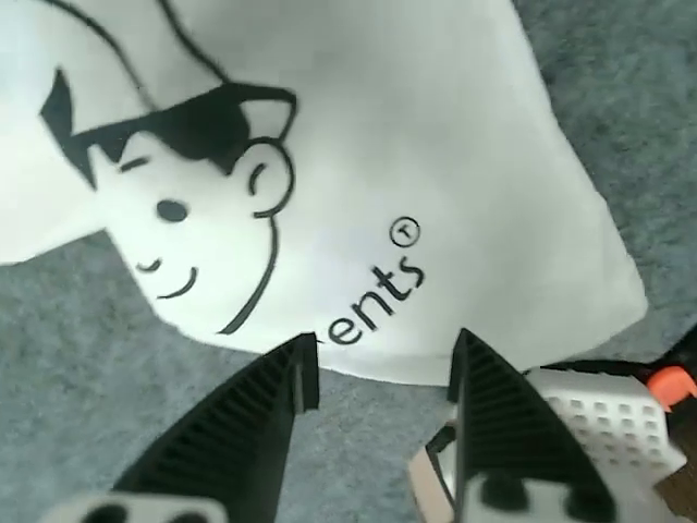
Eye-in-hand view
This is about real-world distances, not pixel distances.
est. distance point x=292, y=268 to point x=60, y=361 = 4.3 in.
point x=292, y=268/point x=354, y=469 closer to camera = Point x=292, y=268.
true distance point x=65, y=371 to point x=354, y=469 = 5.7 in.
point x=154, y=282–point x=536, y=47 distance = 6.2 in.
viewer distance to point x=60, y=361 = 8.4 in.
point x=65, y=371 depth from viewpoint = 8.5 in.
point x=131, y=206 distance to camera = 6.9 in.
point x=154, y=282 vs point x=536, y=47 depth delta = 1.5 in.
